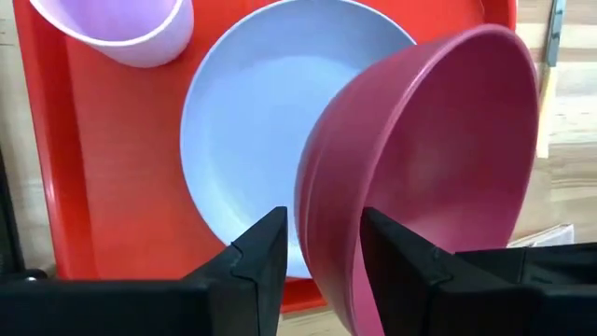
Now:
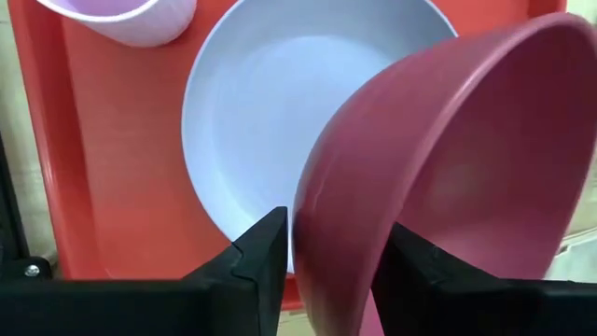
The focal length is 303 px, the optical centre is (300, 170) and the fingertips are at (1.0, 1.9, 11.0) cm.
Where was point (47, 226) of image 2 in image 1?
[44, 239]
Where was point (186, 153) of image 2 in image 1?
[185, 164]
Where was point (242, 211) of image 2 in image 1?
[236, 218]
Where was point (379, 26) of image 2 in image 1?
[351, 43]
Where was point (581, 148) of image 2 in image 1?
[524, 138]
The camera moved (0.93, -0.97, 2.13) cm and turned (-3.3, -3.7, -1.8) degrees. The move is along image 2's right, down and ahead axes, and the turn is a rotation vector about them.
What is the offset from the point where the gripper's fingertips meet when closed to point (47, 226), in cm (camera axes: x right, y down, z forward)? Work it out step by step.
Match in image 1: (44, 239)
Lens distortion: small
Without the rotation = (44, 239) rotated by (3.3, 3.7, 1.8) degrees = (77, 211)
Parallax in x = 77 - 47 = 30 px
Pixels from centre = 77 - 300 = -223 px
Depth = (focal length * move right - pixels from centre * move ahead) / parallax = (303 * 0.93 - (-223) * 2.13) / 30 = (281.79 - (-474.99)) / 30 = 756.78 / 30 = 25.2 cm
Right of the camera ~ -21.4 cm
Down from the camera ~ 4.7 cm
Offset = (right, down, depth) - fingertips = (-21.4, 4.7, 25.2) - (1.0, 1.9, 11.0) = (-22.4, 2.8, 14.2) cm
If I closed now, would that point be between the fingertips? no
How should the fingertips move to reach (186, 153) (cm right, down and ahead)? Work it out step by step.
Match in image 1: (185, 164)
Lens distortion: small
Without the rotation = (185, 164) rotated by (3.3, 3.7, 1.8) degrees = (207, 144)
Parallax in x = 207 - 186 = 21 px
Pixels from centre = 207 - 300 = -93 px
Depth = (focal length * move right - pixels from centre * move ahead) / parallax = (303 * 0.93 - (-93) * 2.13) / 21 = (281.79 - (-198.09)) / 21 = 479.88 / 21 = 22.9 cm
Right of the camera = (x - centre x) * depth / focal length = (186 - 300) * 22.9 / 303 = -8.6 cm
Down from the camera = (y - centre y) * depth / focal length = (153 - 170) * 22.9 / 303 = -1.3 cm
Offset = (right, down, depth) - fingertips = (-8.6, -1.3, 22.9) - (1.0, 1.9, 11.0) = (-9.6, -3.2, 11.9) cm
If I closed now, would that point be between the fingertips? no
